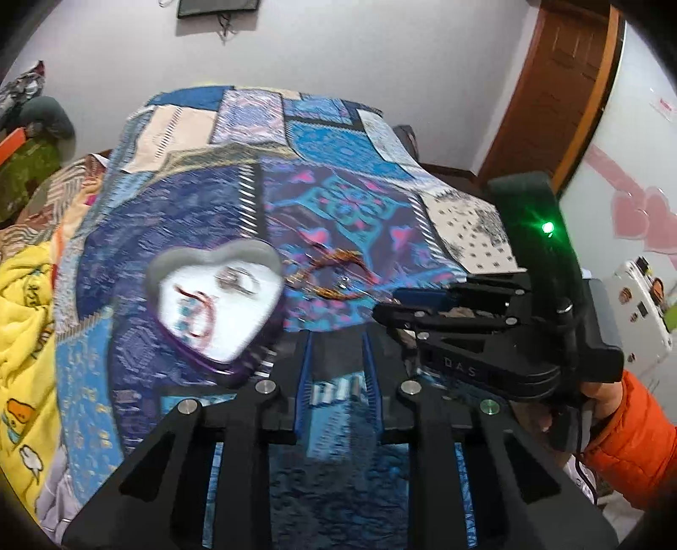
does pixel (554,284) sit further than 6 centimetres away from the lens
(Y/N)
Y
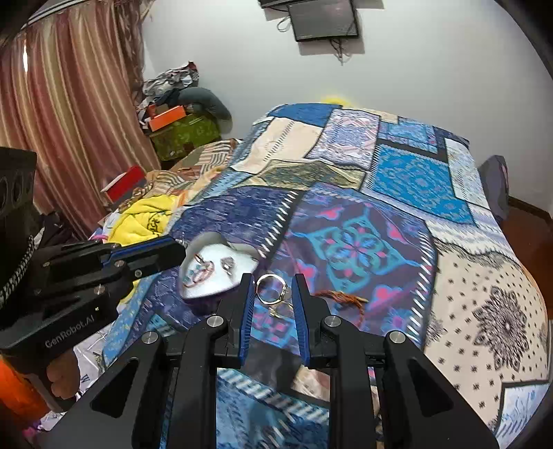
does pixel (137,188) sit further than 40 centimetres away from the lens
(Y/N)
Y
